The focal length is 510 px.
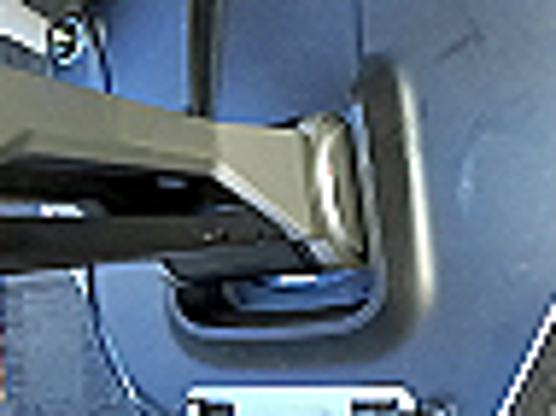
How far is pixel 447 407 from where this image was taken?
1.234ft

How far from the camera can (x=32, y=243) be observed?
21.3 cm

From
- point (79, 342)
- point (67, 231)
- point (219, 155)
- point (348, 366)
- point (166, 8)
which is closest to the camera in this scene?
point (67, 231)

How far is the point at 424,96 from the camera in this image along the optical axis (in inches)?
16.40

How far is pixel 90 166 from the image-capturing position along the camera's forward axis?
0.815ft

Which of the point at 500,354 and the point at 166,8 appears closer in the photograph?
the point at 500,354

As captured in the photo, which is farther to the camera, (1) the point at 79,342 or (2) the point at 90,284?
(1) the point at 79,342

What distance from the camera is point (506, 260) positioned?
14.51 inches

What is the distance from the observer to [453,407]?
0.374 m

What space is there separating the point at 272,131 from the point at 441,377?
0.226 metres

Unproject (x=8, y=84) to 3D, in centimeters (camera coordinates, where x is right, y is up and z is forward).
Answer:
(-10.1, 4.6, 20.4)

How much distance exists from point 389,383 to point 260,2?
16.26 inches

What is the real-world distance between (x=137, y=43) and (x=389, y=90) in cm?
31.8

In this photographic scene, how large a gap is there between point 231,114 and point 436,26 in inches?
9.04

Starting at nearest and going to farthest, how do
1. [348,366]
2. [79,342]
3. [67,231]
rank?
[67,231]
[348,366]
[79,342]

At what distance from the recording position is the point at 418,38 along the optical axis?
427mm

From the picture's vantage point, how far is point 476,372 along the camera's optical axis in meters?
0.369

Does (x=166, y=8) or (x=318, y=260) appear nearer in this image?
(x=318, y=260)

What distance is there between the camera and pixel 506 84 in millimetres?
385

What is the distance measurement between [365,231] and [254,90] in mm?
219

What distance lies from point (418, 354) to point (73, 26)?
0.543 metres

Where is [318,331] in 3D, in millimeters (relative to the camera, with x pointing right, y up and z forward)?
(34, -100, 413)

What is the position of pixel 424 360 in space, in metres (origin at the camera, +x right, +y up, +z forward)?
(0.115, -0.120, 0.389)
